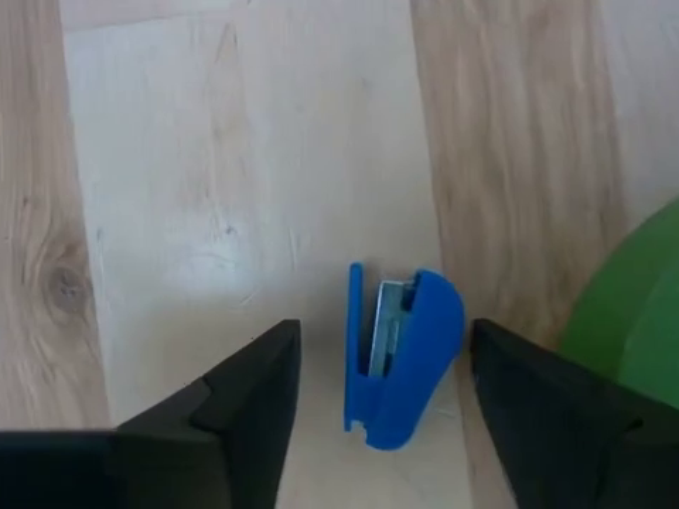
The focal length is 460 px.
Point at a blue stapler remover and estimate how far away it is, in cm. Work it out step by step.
Pixel: (402, 355)
Edges: (399, 447), (407, 281)
Span in pixels = √((407 − 399)² + (447 − 281)²) = 166 px
Physical span ≈ 3.7 cm
Depth = focal length × physical span ÷ span in pixels = 460 × 3.7 ÷ 166 = 10.3 cm
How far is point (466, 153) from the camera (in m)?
0.112
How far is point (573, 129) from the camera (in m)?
0.111
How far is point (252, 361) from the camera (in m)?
0.080
